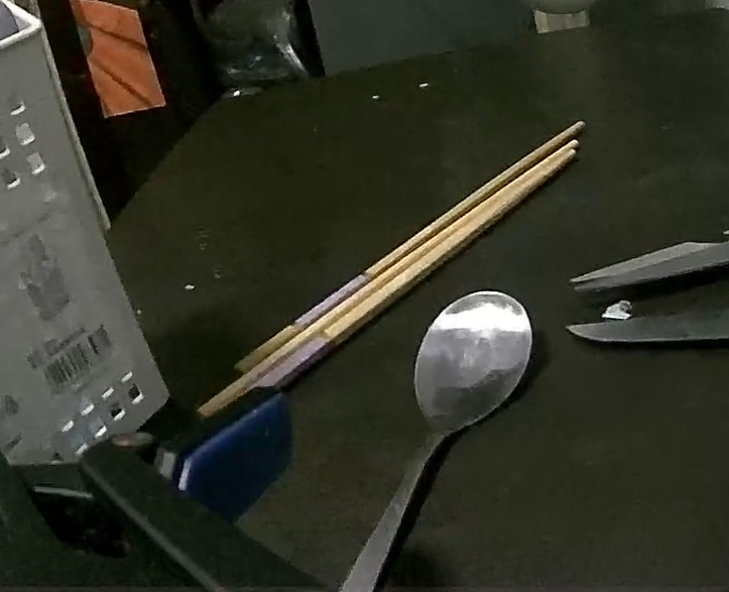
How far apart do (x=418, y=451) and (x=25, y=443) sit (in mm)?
127

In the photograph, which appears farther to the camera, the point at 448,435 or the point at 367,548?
the point at 448,435

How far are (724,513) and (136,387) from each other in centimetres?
19.5

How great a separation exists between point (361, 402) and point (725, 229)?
155 mm

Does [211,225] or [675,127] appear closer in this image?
[675,127]

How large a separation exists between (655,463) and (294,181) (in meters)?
0.306

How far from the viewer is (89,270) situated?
0.780 ft

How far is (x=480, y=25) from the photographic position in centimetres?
114.6

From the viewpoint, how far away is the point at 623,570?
0.158 m

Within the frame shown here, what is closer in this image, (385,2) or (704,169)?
(704,169)

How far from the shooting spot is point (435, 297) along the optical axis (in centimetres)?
28.7

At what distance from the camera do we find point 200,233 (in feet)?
1.348

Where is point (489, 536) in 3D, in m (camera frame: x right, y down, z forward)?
(0.029, 0.061, 0.180)

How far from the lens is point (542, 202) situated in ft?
1.092

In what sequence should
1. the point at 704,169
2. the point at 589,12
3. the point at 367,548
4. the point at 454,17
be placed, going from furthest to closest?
the point at 454,17 > the point at 589,12 > the point at 704,169 > the point at 367,548

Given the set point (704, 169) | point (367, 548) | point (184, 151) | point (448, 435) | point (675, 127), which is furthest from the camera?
point (184, 151)

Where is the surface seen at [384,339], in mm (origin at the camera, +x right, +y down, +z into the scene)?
(7, 16, 271)

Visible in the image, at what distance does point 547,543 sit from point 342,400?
3.68 inches

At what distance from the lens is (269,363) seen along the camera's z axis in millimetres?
268

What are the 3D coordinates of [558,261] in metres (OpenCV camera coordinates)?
(0.075, -0.013, 0.283)

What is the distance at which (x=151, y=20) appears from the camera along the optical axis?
1623 millimetres

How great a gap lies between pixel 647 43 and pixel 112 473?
1.787ft

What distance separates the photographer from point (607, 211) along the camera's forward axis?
308 mm
